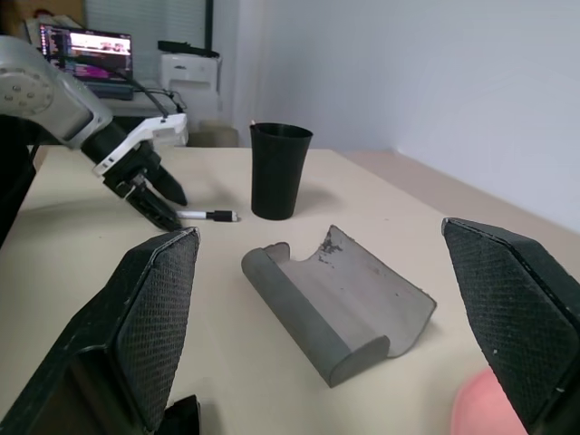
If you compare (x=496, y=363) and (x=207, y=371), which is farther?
(x=207, y=371)

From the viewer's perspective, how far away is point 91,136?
1.269 ft

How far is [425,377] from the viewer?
26.4 centimetres

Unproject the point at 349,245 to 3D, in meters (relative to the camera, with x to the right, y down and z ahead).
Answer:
(0.065, 0.031, 0.379)

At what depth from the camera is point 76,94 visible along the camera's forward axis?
1.203 feet

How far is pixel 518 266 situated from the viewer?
0.229ft

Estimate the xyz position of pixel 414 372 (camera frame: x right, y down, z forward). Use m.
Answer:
(0.096, 0.118, 0.269)

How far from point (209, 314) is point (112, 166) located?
0.20 metres

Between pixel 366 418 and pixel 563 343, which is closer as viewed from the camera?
pixel 563 343

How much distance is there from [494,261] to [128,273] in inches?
2.98

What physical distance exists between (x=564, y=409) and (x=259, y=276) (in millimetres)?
280

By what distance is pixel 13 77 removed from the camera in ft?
1.04

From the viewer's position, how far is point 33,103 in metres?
0.34

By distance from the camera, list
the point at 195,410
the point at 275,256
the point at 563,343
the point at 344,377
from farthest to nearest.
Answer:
the point at 275,256 → the point at 344,377 → the point at 195,410 → the point at 563,343

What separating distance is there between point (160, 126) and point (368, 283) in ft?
0.91

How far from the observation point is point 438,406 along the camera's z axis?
0.24 metres

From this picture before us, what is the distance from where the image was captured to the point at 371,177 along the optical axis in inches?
28.22

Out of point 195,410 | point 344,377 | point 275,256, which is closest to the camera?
point 195,410

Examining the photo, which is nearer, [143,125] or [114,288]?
[114,288]

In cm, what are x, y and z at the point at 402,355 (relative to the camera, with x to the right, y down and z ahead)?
(9.1, 11.0, 28.2)

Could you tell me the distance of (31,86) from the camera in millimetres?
331

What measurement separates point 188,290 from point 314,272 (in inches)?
11.57

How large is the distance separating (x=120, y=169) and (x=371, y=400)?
33.5 centimetres
